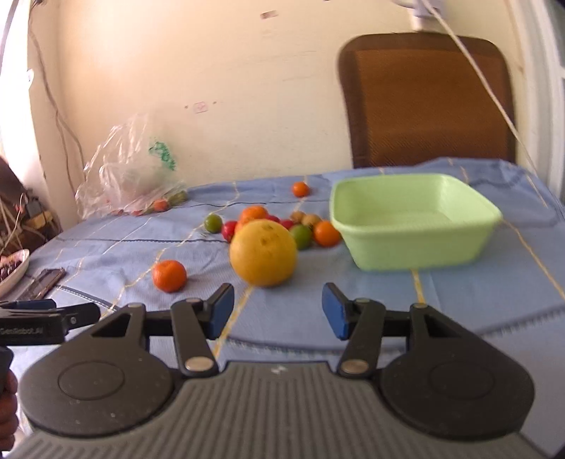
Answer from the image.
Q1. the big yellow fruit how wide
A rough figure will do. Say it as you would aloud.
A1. sixty-three millimetres

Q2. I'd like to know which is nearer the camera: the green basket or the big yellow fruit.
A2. the green basket

